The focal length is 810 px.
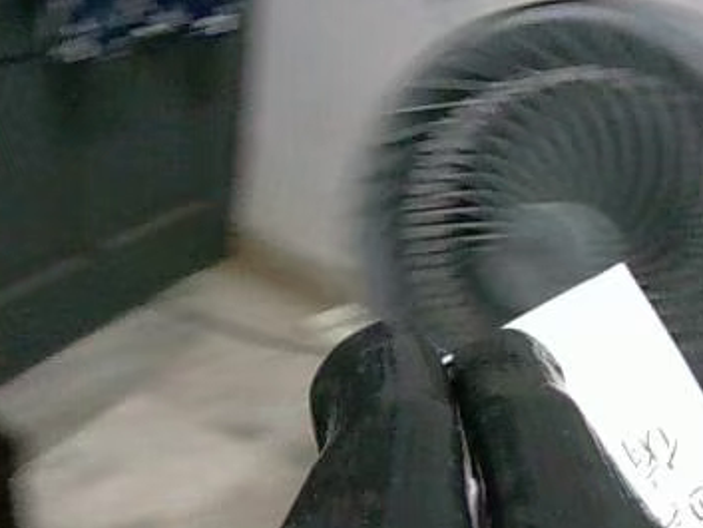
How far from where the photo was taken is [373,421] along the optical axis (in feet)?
0.229

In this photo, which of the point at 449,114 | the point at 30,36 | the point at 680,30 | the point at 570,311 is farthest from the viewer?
the point at 30,36

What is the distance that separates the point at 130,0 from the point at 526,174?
79.9 cm

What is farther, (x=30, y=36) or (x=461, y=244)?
(x=30, y=36)

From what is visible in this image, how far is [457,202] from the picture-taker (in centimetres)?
48.4

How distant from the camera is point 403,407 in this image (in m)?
0.071

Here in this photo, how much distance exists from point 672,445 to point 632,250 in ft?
1.126

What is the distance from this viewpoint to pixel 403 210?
497 millimetres

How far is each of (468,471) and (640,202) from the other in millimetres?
390

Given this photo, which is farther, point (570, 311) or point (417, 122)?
point (417, 122)

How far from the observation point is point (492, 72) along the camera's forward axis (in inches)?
17.75

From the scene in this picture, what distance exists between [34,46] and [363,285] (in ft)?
2.604

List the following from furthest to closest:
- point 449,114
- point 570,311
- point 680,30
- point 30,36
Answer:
1. point 30,36
2. point 449,114
3. point 680,30
4. point 570,311

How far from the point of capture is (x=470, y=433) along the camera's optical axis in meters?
0.075

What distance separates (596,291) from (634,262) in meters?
0.334

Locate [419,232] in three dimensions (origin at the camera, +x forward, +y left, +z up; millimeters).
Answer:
(497, -41, 18)

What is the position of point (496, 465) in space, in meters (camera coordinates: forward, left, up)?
(0.068, -0.012, -0.017)

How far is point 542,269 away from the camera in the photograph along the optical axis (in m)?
0.455

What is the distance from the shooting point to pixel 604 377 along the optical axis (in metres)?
0.113

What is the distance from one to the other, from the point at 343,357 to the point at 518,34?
0.375 metres

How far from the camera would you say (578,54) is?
429 millimetres

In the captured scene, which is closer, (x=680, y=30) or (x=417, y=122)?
(x=680, y=30)

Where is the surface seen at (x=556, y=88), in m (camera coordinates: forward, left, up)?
(0.441, -0.111, 0.094)
